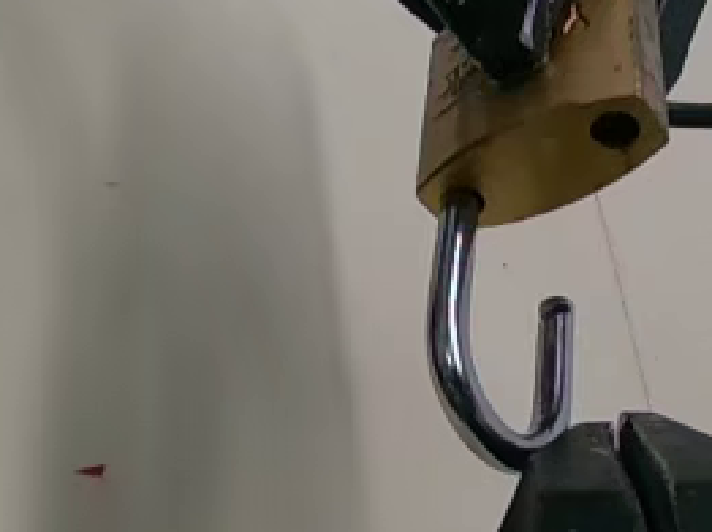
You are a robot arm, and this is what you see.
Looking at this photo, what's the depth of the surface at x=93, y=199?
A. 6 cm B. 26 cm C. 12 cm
B
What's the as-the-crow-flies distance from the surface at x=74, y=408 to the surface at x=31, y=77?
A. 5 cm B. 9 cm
B
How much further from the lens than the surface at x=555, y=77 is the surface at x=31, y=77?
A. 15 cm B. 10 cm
A
